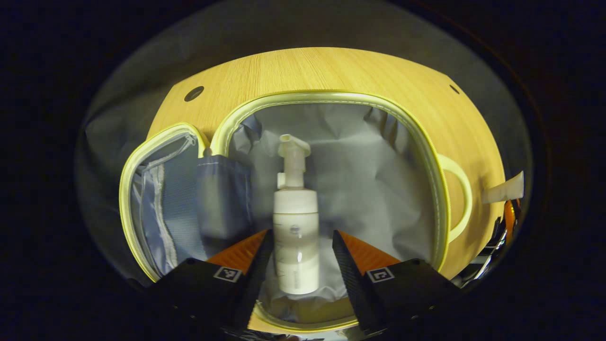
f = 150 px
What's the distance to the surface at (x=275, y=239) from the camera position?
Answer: 5.1 in
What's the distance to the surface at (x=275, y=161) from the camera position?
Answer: 7.4 in
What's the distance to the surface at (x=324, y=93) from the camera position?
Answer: 5.7 in
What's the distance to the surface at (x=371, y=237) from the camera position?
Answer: 6.2 in
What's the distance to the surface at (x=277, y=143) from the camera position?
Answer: 7.5 in
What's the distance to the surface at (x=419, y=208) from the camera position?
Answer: 5.3 in
